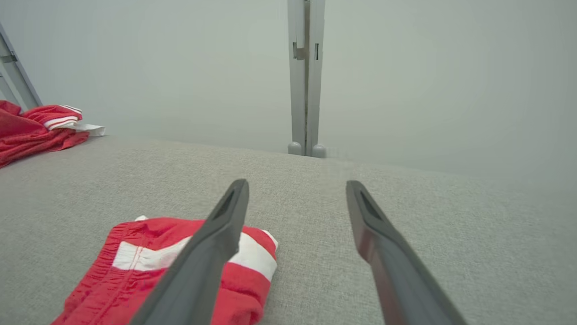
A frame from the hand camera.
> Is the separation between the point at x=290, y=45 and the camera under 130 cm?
Yes
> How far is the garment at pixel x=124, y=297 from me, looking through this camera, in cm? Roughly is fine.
Around 16 cm
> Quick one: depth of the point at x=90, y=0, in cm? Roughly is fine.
Around 65 cm
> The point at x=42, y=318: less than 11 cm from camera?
No
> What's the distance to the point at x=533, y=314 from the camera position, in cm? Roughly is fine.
Around 19 cm
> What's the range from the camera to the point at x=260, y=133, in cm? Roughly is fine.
Around 73 cm
